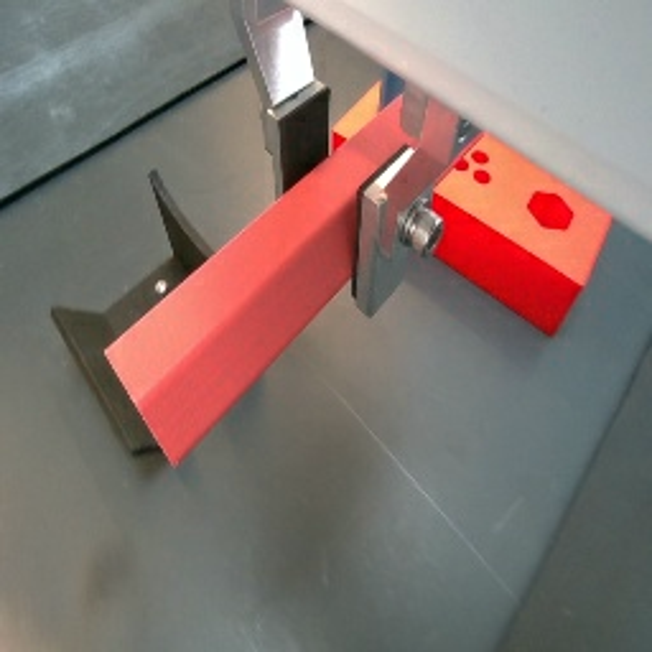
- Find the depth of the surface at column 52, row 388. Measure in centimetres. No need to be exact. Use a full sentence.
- The estimated depth of the surface at column 52, row 388 from the camera is 30 centimetres.
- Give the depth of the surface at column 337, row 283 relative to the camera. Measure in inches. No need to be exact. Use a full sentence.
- The surface at column 337, row 283 lies at roughly 6 inches from the camera.
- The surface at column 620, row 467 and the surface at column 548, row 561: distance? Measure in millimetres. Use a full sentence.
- The straight-line distance between the surface at column 620, row 467 and the surface at column 548, row 561 is 70 millimetres.
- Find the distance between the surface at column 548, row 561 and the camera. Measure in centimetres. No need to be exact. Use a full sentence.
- The distance between the lens and the surface at column 548, row 561 is 24 centimetres.
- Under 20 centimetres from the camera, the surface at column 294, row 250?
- Yep
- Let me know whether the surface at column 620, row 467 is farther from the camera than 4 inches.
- Yep
